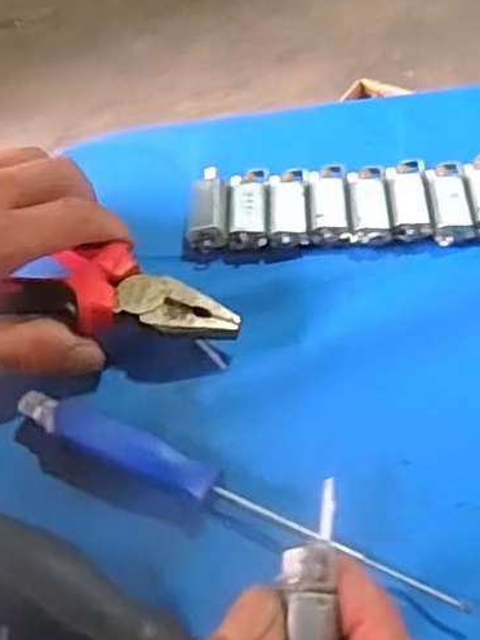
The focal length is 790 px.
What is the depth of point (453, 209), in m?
0.399
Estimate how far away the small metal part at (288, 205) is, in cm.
40.5
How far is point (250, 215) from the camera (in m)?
0.397
